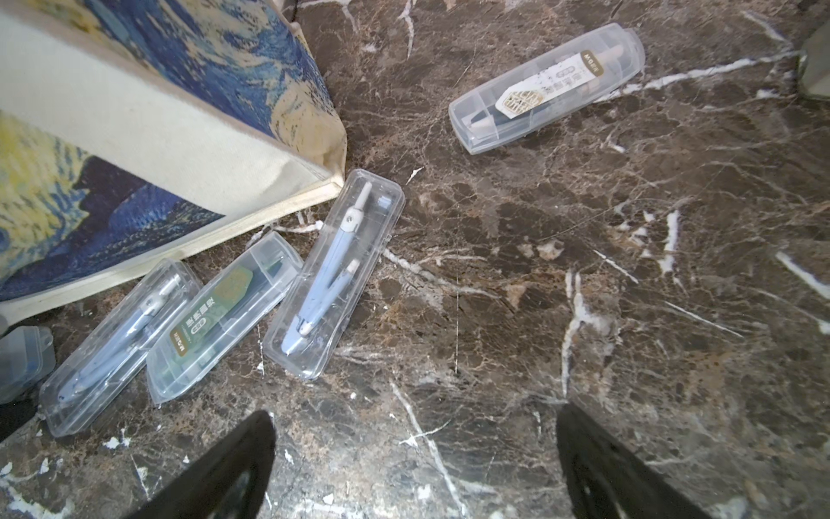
[request] gripper aperture needed for the frosted case seen at 249,287? Report lengths in inches.
[reply] 1.7 in
[request] Depth to the marble, please. Report lengths in inches.
[reply] 7.3 in
[request] How far from the camera would you say the frosted case seen at 249,287 is? Report lengths in inches.
[reply] 8.2 in
